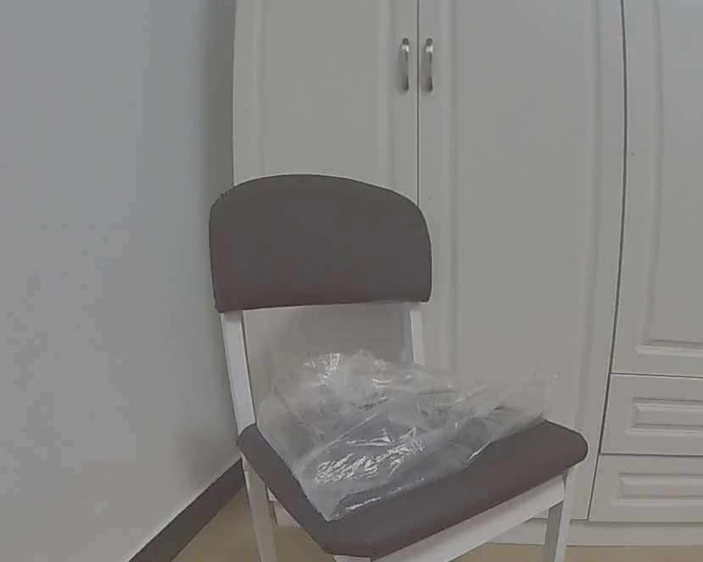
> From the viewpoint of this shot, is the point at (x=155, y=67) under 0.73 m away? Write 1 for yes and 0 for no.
0
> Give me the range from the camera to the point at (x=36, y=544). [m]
0.610
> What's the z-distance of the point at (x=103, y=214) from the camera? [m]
0.900
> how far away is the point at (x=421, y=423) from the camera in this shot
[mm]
454
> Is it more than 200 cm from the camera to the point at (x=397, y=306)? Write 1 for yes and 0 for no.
0
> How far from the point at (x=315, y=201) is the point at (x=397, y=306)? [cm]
29.6
